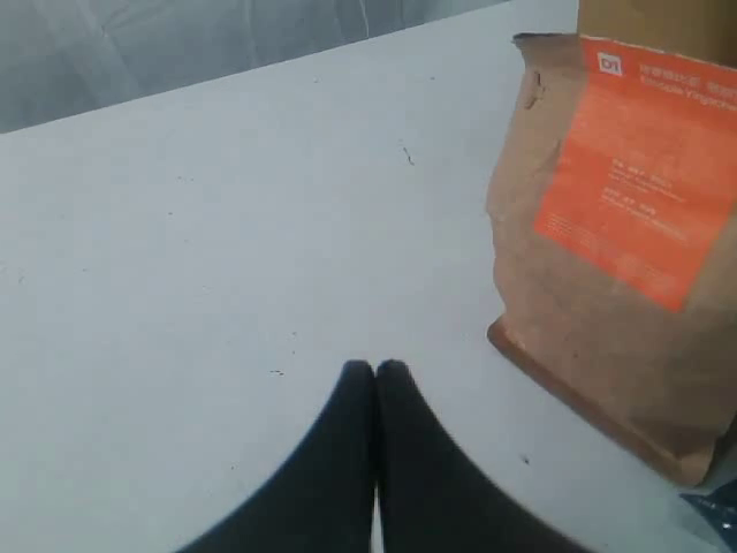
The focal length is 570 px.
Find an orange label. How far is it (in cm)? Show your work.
Location: (640, 196)
Endpoints: (618, 279), (675, 55)
Size in the image = √((675 - 618)² + (279 - 55)²) = 231 px
Real size ≈ 8.7 cm
Depth = focal length · real size / size in the image = 570 · 8.7 / 231 = 21.5 cm
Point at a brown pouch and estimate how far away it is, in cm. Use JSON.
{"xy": [613, 190], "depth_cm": 22.4}
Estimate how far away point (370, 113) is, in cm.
56.5
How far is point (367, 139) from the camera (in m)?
0.530
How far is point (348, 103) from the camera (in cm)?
58.9
